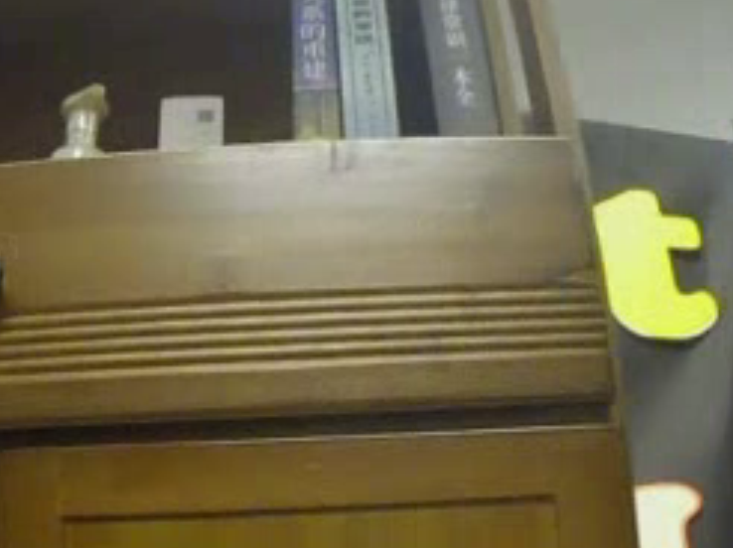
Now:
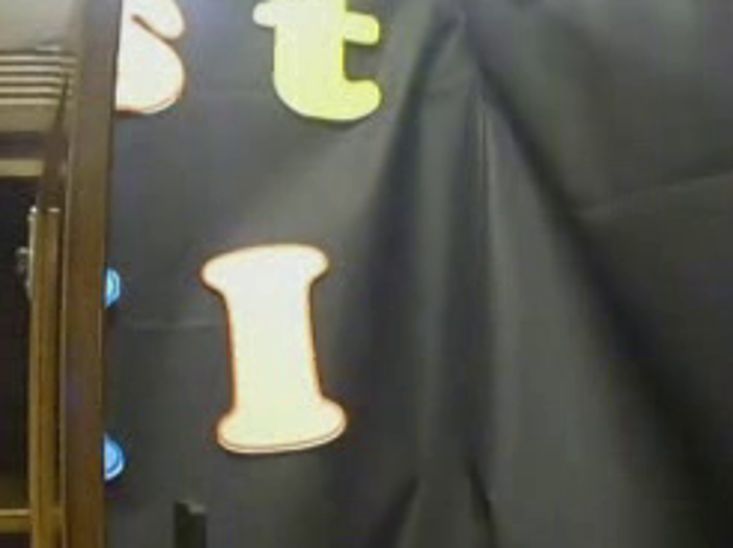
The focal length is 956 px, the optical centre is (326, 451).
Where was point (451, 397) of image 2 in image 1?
out of view
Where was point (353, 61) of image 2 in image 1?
[680, 270]
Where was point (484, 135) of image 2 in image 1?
out of view
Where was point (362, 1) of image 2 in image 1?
[673, 202]
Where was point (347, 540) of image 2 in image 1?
out of view
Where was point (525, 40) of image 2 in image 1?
out of view
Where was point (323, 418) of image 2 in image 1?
out of view
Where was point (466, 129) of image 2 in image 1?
out of view
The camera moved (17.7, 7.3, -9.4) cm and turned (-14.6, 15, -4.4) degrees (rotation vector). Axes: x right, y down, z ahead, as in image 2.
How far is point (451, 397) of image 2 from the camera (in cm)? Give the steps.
Same point in image 1: out of view, so can't triangulate
Depth ≈ 142.4 cm
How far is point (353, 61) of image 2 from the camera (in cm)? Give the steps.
Same point in image 1: (680, 270)
Lens distortion: too large to triangulate
Depth ≈ 143.3 cm
